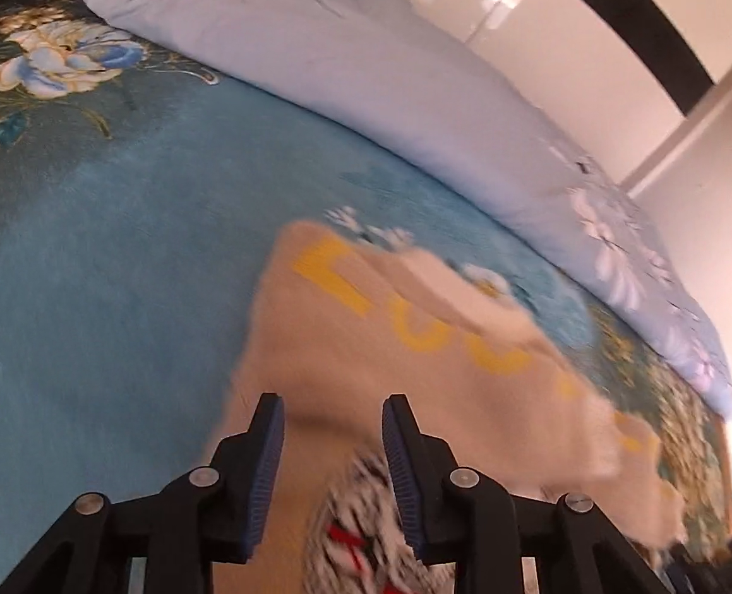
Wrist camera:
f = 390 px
Which of the spot at [591, 102] and the spot at [511, 479] is the camera farther from? Answer in JSON.

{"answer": "spot at [591, 102]"}

depth check: the spot at [297, 348] beyond the beige fuzzy sweater at [385, 350]? Answer in JSON.

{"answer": false}

Guess how far the light blue daisy duvet at [322, 47] is from the lens. Answer in centimetres. Answer in JSON.

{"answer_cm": 40.2}

Please identify which of the blue floral bed cover at [69, 261] and the spot at [608, 35] is nearest the camera. Answer in JSON.

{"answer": "blue floral bed cover at [69, 261]"}

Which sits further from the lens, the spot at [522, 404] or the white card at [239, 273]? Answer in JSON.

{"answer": null}

